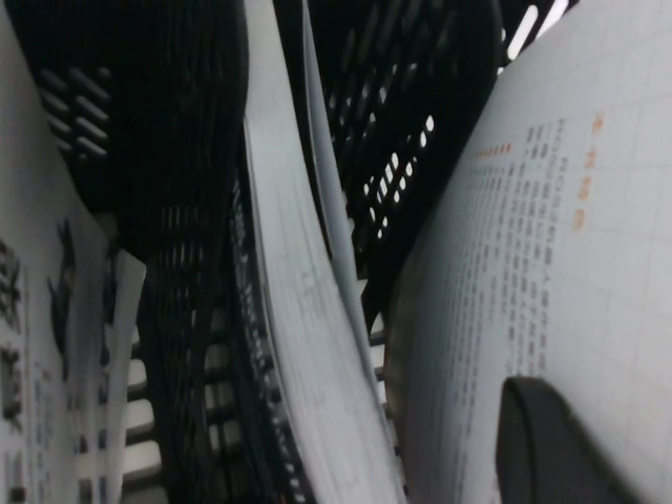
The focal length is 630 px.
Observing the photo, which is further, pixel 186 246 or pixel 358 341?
pixel 186 246

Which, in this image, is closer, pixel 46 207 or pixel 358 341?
pixel 358 341

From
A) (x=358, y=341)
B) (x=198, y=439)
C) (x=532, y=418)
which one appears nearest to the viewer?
(x=532, y=418)

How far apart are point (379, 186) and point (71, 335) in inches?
5.54

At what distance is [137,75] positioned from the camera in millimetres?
285

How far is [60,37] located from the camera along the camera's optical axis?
0.27m

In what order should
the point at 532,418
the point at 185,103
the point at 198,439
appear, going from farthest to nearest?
the point at 198,439 → the point at 185,103 → the point at 532,418

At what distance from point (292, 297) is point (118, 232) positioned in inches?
10.32

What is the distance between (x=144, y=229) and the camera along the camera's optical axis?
13.56 inches

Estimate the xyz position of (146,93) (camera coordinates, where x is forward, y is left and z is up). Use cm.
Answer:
(28.1, 8.2, 7.3)

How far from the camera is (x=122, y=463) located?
0.34 metres

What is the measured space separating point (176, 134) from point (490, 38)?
118mm

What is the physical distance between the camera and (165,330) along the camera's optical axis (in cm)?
34.0

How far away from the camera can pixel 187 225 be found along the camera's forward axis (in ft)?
0.81

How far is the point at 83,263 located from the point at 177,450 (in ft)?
0.39

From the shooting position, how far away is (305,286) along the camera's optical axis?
0.530 ft

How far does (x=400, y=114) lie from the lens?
0.25 metres

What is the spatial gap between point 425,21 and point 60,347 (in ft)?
0.57

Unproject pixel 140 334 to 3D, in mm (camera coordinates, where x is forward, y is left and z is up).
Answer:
(378, 114, -44)

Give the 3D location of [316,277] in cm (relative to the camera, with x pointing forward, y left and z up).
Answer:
(16.2, 0.4, -0.4)

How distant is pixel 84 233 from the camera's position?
0.29 meters

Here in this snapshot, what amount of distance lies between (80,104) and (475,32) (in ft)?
0.63

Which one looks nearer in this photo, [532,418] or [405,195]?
[532,418]
